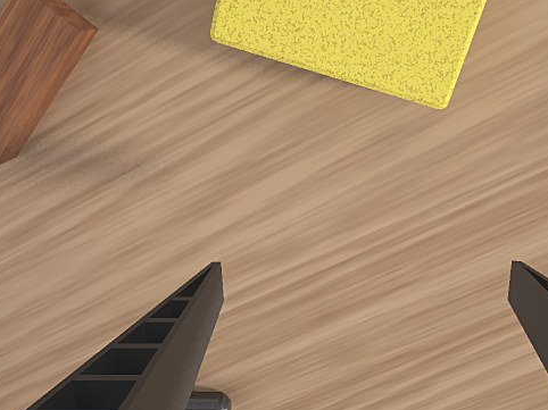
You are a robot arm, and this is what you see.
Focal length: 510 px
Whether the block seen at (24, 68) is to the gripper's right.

nope

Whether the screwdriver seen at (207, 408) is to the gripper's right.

nope

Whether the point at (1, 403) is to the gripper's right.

nope

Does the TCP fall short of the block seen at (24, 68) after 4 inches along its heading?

nope

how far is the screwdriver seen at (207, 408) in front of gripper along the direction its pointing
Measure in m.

0.073 meters

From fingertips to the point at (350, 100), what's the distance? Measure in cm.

9.2 centimeters

